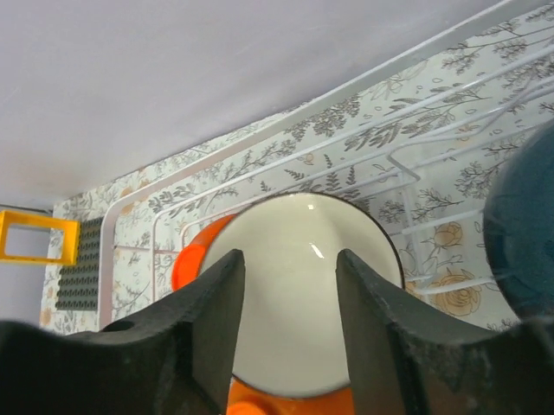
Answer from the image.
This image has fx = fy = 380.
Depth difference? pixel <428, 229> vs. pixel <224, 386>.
about 14.2 centimeters
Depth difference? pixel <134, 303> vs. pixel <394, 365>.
about 38.9 centimeters
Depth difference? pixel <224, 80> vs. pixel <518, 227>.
about 19.0 centimeters
